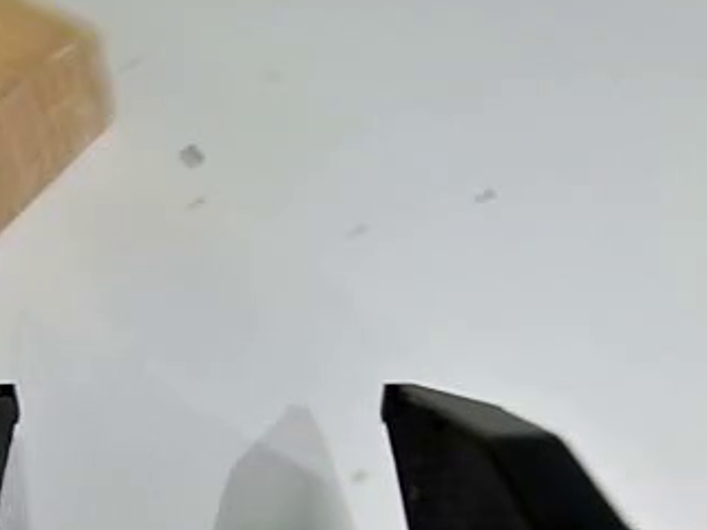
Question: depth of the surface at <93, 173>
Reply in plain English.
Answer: The surface at <93, 173> appears at a camera distance of 147 mm.

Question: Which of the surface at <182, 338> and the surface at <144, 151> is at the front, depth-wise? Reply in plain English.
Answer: Looking at the surface at <182, 338> and the surface at <144, 151>, the camera sits closer to the surface at <182, 338>.

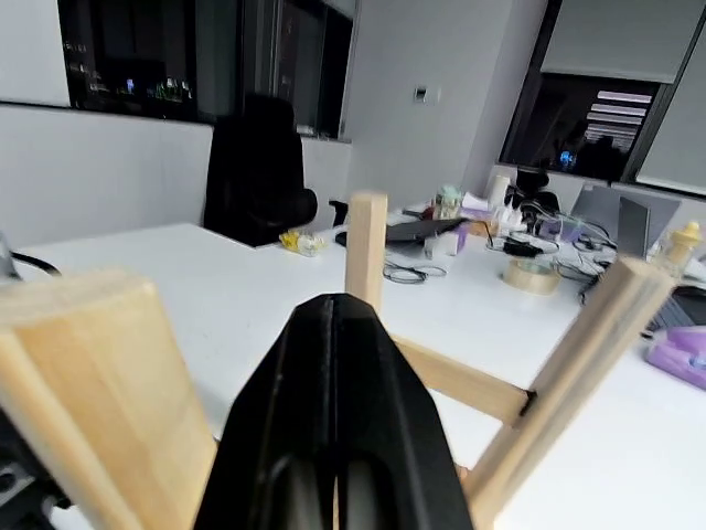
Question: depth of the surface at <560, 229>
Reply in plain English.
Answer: The surface at <560, 229> appears at a camera distance of 1306 mm.

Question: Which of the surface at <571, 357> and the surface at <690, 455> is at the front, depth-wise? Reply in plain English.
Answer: Looking at the surface at <571, 357> and the surface at <690, 455>, the camera sits closer to the surface at <571, 357>.

